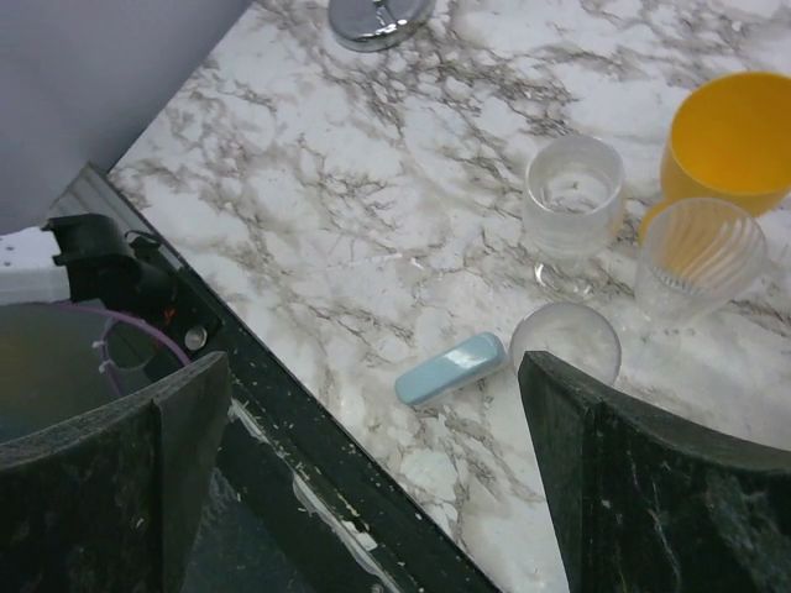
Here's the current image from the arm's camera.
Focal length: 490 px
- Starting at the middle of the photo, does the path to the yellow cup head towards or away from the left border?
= away from
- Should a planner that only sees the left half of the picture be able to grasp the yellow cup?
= no
